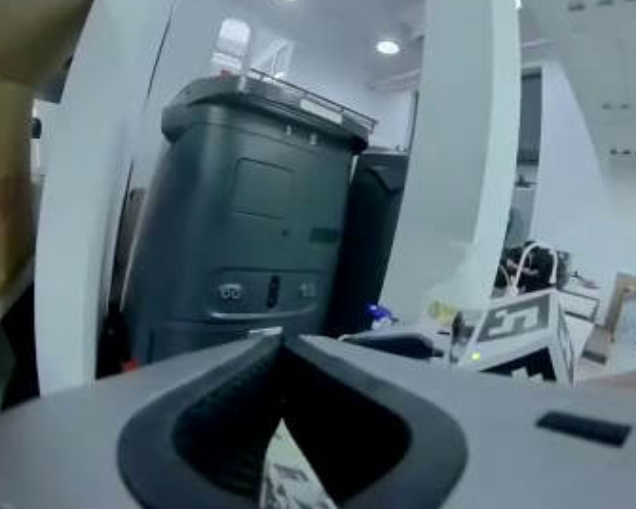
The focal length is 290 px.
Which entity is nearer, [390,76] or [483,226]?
[483,226]

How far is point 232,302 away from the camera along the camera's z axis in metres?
0.69

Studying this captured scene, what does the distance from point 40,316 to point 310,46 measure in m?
7.13

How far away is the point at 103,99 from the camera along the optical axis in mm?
360

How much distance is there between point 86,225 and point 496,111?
3.136 feet

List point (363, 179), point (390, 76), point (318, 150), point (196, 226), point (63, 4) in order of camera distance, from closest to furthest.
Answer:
point (63, 4) → point (196, 226) → point (318, 150) → point (363, 179) → point (390, 76)

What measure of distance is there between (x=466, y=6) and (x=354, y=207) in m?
0.81

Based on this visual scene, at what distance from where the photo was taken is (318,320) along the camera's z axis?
89.8 centimetres

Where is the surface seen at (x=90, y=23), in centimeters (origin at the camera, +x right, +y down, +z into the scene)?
(-38.8, -38.3, 29.5)

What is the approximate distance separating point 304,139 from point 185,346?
0.60 metres

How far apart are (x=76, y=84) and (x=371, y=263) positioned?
104.0 centimetres

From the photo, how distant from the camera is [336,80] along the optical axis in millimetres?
6035

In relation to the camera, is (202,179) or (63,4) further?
(202,179)

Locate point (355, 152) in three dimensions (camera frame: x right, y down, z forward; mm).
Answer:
(123, -312, 848)

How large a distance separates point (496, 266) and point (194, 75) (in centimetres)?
171.0

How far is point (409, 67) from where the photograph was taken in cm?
608.8

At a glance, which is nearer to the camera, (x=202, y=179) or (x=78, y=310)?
(x=78, y=310)

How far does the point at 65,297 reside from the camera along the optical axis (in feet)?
1.38

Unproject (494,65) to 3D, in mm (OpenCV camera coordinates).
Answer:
(478, -466, 591)

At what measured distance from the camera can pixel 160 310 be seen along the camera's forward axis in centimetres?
65.0

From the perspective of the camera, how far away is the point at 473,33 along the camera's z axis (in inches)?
24.23

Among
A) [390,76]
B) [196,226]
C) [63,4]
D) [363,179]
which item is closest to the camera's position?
[63,4]

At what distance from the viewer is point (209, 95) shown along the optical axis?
534mm
